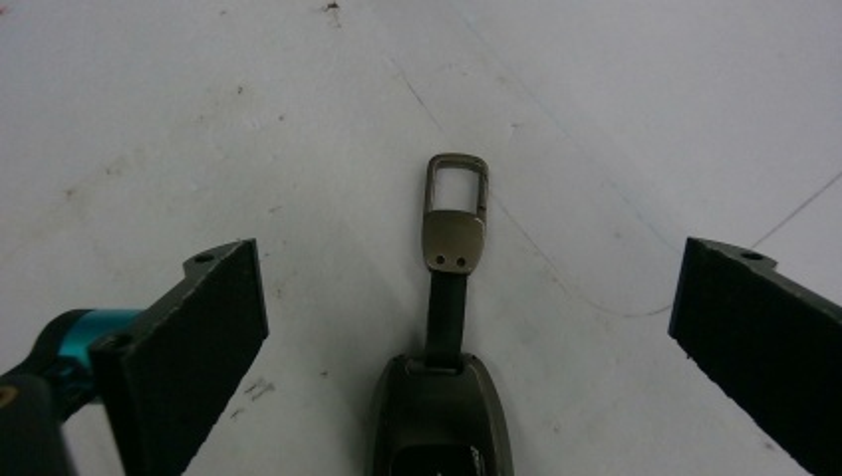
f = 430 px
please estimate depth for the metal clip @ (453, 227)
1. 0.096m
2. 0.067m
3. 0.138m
3.
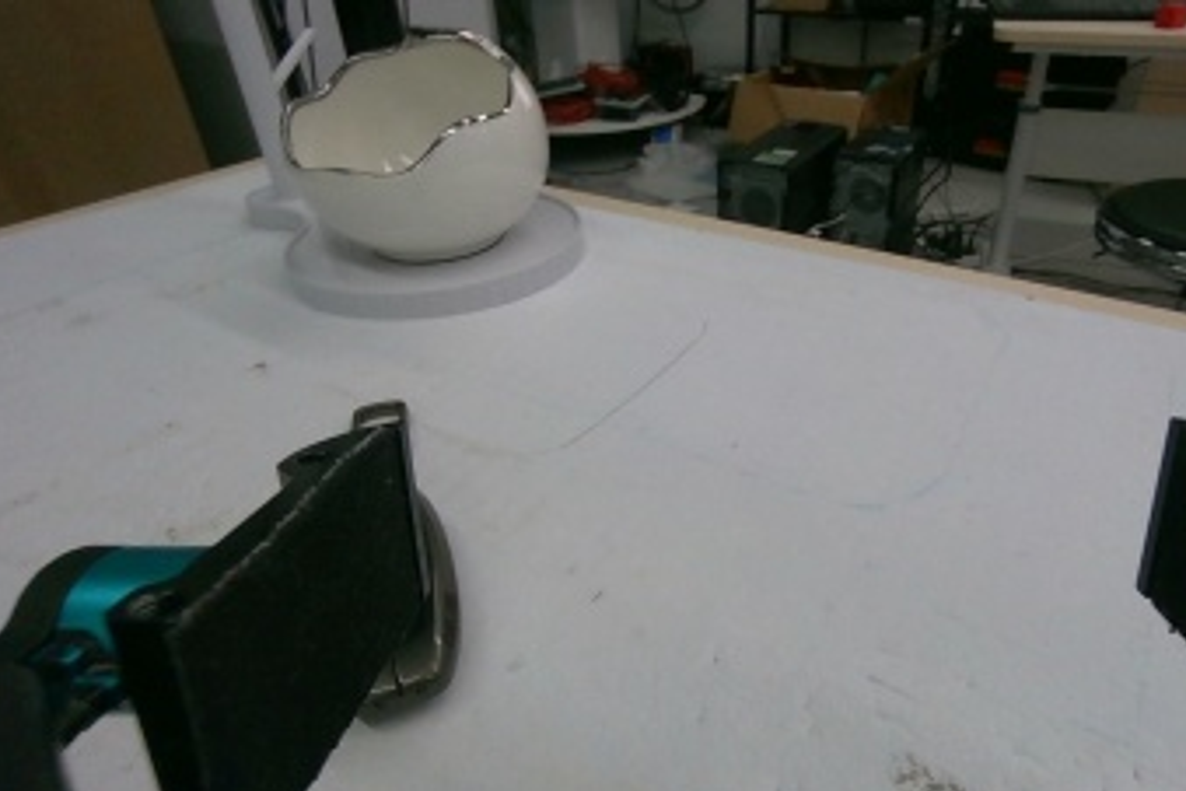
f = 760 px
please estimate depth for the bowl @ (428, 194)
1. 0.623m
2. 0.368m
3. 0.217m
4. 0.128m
2.
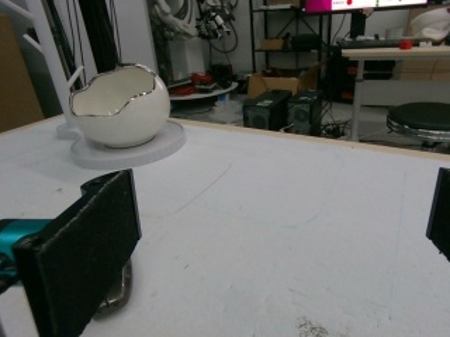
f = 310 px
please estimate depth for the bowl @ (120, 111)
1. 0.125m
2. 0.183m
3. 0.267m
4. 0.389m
4.
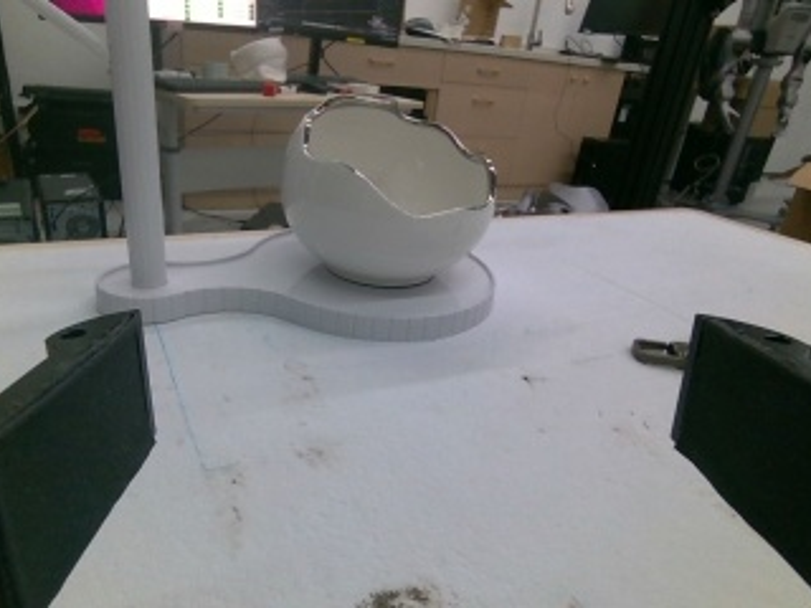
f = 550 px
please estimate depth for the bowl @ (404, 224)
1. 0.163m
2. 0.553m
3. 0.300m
3.
